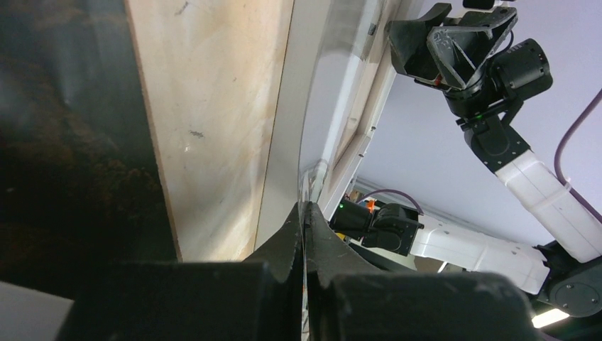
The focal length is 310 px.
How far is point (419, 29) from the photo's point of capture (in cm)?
36.0

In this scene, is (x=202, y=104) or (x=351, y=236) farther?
(x=351, y=236)

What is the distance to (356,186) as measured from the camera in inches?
36.57

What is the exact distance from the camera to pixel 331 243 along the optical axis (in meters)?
0.094

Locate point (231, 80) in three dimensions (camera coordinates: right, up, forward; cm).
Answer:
(-2.3, 2.7, 9.2)

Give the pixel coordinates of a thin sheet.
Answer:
(304, 194)

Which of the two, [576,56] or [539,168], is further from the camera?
[576,56]

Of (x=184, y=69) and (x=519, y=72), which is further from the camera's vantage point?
(x=519, y=72)

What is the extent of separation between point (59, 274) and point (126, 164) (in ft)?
0.079

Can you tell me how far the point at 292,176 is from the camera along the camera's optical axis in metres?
0.152

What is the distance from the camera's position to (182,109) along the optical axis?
76 mm

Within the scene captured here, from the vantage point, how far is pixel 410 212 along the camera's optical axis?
536 mm

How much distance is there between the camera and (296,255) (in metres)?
0.086

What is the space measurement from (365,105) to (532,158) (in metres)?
0.237

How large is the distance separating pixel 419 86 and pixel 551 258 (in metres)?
0.406

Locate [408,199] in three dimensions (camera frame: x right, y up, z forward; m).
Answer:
(0.303, -0.087, 0.906)

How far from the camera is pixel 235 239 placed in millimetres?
151

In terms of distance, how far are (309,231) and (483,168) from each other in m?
0.782
